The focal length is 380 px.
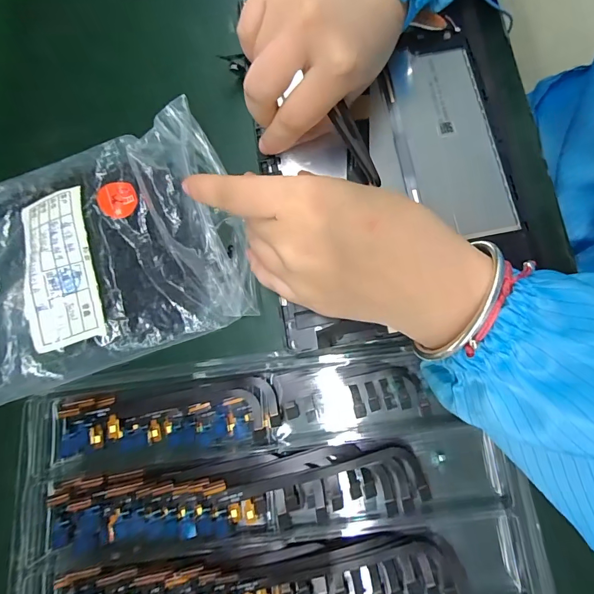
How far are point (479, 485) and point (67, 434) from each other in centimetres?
22.9

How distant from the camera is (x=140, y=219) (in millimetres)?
255

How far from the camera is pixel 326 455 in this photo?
0.728 ft

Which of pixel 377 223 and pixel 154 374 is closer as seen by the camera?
pixel 377 223

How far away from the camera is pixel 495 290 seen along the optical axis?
145 millimetres

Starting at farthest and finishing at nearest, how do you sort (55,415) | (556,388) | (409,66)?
(55,415)
(409,66)
(556,388)

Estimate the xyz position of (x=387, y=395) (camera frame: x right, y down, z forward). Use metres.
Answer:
(0.054, 0.054, 0.225)

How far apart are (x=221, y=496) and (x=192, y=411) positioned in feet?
0.16

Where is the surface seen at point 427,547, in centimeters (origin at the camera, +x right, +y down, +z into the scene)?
(6.9, 12.5, 20.9)

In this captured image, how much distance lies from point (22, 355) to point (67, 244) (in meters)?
0.07

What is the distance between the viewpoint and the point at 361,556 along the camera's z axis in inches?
8.25

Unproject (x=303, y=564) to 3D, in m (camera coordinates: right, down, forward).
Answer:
(0.006, 0.130, 0.216)

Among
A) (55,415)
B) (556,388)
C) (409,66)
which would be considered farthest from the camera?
(55,415)

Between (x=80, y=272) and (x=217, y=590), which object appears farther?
(x=80, y=272)

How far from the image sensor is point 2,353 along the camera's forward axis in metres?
0.24

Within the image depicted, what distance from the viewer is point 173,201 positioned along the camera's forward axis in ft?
0.77

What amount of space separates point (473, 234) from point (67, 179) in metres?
0.26

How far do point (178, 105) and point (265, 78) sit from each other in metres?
0.09

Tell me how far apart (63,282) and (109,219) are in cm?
4.4

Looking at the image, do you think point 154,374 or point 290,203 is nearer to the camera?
point 290,203

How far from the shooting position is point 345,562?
0.21 m

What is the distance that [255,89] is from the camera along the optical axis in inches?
7.02

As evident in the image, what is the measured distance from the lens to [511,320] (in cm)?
14.6
